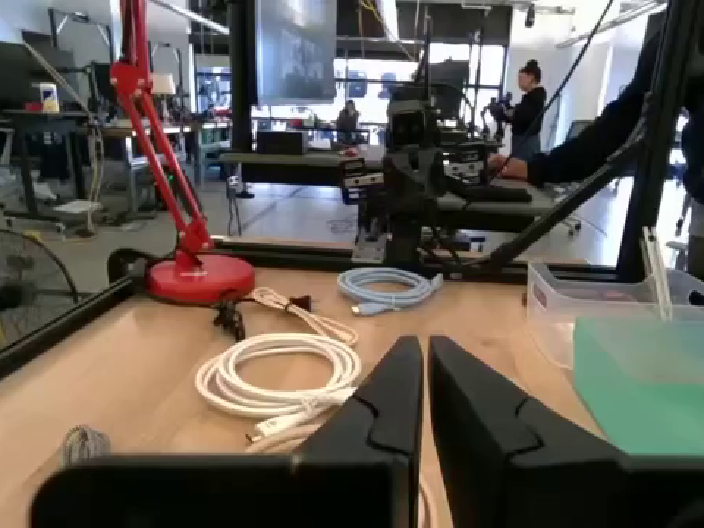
**Question:** From the camera, how far is point column 634, row 253? Reply in plain English.
**Answer:** Approximately 70.7 cm.

**Question:** Find the depth of point column 629, row 194. Reply in plain English.
**Answer:** 70.4 cm from the camera.

**Question:** Any idea how far point column 116, row 241 is from point column 239, row 250? Reply in plain English.
**Answer:** About 308.0 cm apart.

**Question:** Next: point column 53, row 81 or point column 239, row 250, which is closer to the camera? Reply in plain English.
**Answer:** Point column 239, row 250 is closest.

